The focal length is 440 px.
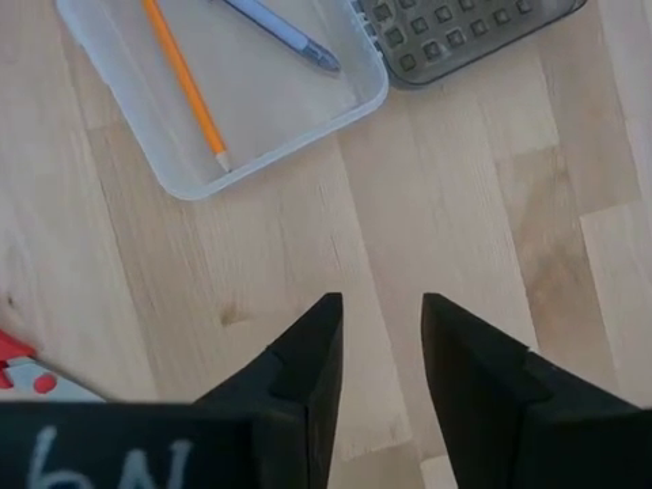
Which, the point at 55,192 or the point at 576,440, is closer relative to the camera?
the point at 576,440

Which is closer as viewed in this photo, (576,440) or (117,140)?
(576,440)

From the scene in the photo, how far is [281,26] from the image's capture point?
0.854 feet

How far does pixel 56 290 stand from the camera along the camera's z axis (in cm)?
25.4

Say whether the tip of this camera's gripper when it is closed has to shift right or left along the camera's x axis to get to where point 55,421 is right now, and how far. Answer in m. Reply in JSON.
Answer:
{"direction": "left", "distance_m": 0.035}

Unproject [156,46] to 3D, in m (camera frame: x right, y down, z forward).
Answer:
(-0.100, -0.117, 0.263)

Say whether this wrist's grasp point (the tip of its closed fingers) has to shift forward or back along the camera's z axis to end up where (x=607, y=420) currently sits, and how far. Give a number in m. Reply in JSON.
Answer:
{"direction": "back", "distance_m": 0.066}

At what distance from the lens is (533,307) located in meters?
0.277

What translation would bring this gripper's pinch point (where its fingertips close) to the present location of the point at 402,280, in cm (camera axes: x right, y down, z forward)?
(3.3, 0.3, 16.2)

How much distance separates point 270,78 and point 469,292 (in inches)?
7.08

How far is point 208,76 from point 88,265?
131mm

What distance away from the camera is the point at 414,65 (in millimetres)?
259

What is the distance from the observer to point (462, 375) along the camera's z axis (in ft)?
0.255

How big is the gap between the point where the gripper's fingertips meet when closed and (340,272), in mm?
159

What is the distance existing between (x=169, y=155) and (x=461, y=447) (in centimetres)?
23.2

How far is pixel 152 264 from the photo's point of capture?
0.258 meters

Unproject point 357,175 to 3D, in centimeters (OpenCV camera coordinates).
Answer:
(2.0, -4.2, 26.9)

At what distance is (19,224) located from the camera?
0.254 meters

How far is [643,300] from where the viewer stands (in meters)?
0.283

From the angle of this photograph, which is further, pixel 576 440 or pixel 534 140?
pixel 534 140

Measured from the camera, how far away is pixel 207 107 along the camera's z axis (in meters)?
0.264

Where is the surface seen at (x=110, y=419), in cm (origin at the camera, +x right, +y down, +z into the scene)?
(-1.7, 1.4, 3.5)

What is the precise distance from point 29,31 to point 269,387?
0.291m

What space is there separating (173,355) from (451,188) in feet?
0.643

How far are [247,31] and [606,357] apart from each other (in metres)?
0.308
